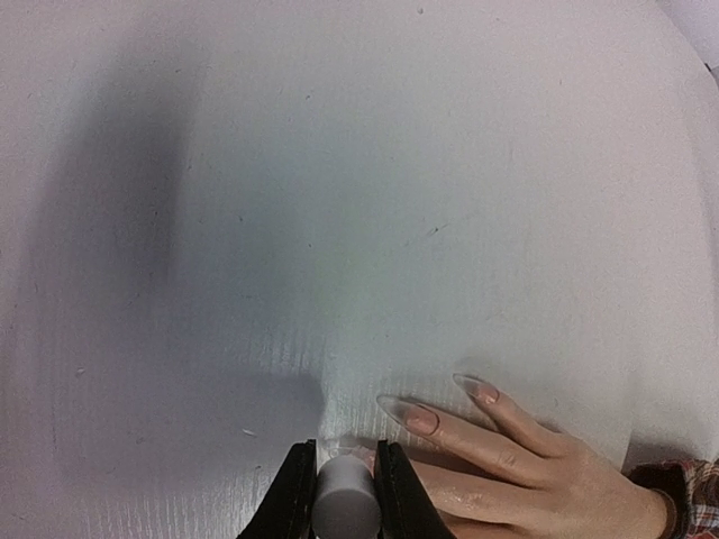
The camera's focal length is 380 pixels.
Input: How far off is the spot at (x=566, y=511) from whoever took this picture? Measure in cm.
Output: 13 centimeters
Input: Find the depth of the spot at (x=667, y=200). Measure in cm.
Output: 26 centimeters
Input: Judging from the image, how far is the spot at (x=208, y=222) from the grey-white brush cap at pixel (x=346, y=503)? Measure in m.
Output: 0.09 meters
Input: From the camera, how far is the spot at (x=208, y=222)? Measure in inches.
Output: 5 inches
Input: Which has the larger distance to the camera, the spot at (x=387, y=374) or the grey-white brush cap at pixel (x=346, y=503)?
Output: the spot at (x=387, y=374)
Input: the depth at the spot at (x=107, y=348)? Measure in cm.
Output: 10 centimeters
